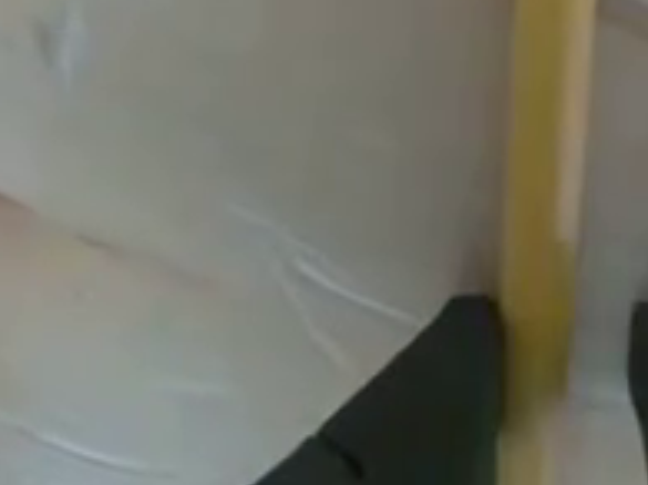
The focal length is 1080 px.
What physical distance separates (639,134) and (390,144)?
22 mm

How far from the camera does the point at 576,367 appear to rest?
0.331 feet

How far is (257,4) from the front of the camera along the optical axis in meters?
0.093

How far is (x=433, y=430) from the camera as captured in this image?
77mm

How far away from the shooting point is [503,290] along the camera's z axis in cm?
10.1

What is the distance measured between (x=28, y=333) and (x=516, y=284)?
0.156 feet

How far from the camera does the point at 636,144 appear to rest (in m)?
0.094

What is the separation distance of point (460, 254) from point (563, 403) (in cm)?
1.7

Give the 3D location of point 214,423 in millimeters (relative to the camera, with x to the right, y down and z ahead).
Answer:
(-11, 18, 112)

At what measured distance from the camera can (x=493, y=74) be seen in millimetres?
93

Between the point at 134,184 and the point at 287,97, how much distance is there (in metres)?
0.017

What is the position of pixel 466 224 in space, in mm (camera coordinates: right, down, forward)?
(13, -2, 99)

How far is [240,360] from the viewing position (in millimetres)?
109

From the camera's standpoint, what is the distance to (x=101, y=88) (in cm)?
9.9

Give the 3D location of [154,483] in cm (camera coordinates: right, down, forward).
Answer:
(-1.7, 2.5, 11.7)

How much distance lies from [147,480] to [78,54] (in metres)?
0.045

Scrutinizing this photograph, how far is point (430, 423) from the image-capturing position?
3.07 inches
